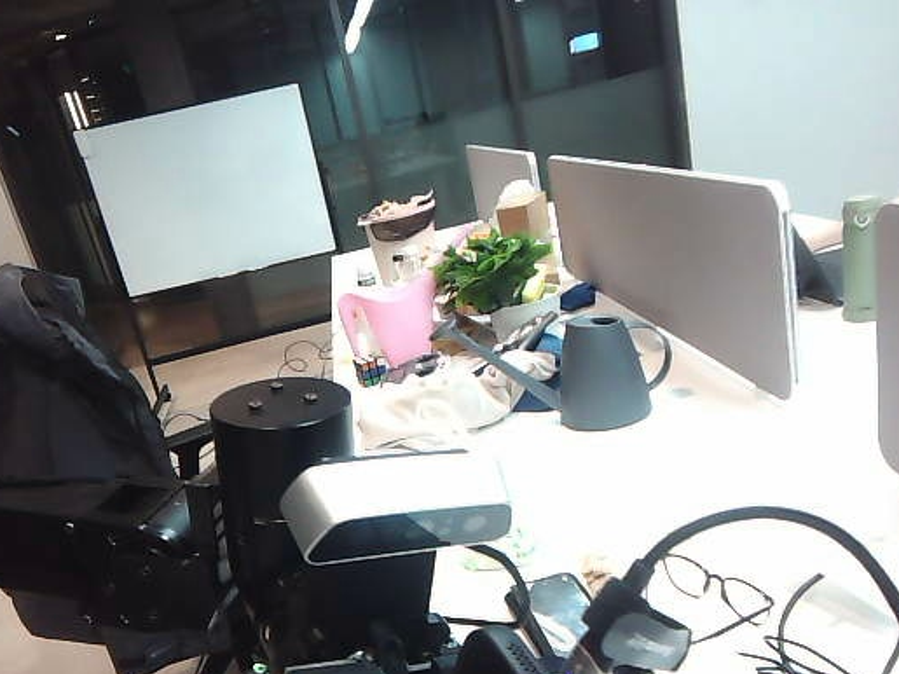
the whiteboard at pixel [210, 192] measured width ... 118 cm.
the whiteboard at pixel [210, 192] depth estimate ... 433 cm.
